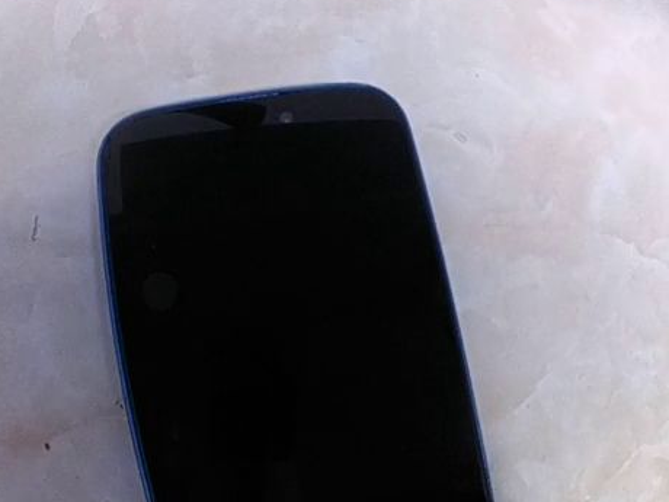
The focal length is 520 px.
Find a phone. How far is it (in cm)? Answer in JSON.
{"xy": [303, 412], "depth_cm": 10.2}
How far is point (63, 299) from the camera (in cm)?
10.3
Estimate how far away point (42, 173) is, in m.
0.106
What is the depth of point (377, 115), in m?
0.114
